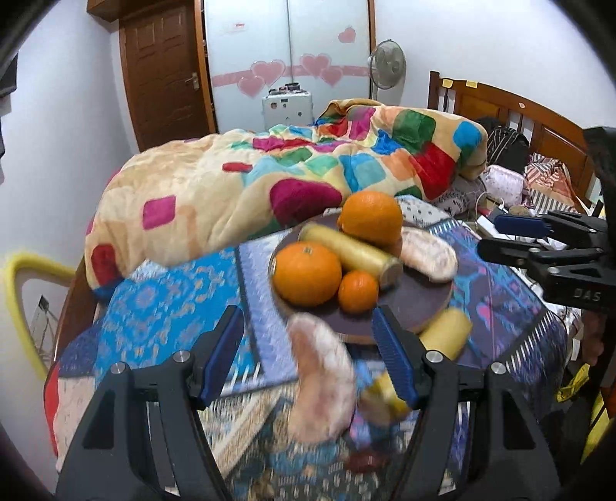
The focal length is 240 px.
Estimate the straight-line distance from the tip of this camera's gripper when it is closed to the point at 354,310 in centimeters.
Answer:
7.8

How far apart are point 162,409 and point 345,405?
121 millimetres

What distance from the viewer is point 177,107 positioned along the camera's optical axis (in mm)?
1849

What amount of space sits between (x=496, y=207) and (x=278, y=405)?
781 mm

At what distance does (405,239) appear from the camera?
249mm

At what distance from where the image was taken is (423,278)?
0.752 ft

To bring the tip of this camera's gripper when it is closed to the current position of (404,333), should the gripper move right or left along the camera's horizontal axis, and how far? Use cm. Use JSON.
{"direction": "right", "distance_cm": 3.9}

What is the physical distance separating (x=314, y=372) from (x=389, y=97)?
216.1cm

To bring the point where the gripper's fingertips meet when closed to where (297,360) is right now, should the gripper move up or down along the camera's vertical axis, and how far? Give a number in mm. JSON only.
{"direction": "down", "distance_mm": 51}

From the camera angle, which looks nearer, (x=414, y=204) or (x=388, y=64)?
(x=414, y=204)

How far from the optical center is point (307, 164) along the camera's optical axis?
588 mm

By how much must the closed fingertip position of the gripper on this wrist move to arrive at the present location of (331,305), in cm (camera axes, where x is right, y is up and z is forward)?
(2.1, -1.7, 8.3)

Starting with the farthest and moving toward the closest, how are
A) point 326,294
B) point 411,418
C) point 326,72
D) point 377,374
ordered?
1. point 326,72
2. point 326,294
3. point 377,374
4. point 411,418

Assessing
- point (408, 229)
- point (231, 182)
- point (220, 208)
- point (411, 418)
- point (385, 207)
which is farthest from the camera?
point (231, 182)

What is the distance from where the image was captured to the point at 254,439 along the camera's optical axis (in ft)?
0.42

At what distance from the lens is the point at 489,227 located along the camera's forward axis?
1.791 ft

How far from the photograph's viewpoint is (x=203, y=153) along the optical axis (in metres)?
0.73

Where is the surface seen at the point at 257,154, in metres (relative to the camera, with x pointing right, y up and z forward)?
(-0.166, 0.302, 0.710)

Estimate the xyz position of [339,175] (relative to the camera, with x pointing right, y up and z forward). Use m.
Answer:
(0.072, 0.172, 0.540)

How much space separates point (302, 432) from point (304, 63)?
7.208 ft

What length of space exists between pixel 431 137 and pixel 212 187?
0.61 meters

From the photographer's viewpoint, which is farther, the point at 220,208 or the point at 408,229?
the point at 220,208

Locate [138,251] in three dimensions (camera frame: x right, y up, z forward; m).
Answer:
(-0.388, -0.008, 0.439)

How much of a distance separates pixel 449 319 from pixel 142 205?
2.017 ft

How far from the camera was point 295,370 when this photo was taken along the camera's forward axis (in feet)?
0.58

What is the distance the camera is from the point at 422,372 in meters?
0.07

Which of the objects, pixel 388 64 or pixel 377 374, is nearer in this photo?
pixel 377 374
